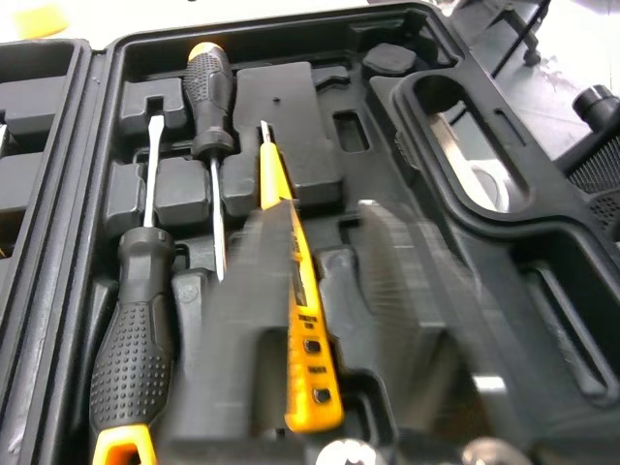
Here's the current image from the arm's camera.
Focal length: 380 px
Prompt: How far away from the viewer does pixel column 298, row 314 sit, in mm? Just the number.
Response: 119

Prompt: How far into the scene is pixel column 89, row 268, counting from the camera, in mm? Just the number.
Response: 133

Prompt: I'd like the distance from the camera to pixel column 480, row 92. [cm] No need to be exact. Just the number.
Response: 19

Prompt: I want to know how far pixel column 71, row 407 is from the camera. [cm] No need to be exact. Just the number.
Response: 11

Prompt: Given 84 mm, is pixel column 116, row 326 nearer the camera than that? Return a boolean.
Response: False

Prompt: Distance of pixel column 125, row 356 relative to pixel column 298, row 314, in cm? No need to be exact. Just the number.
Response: 5

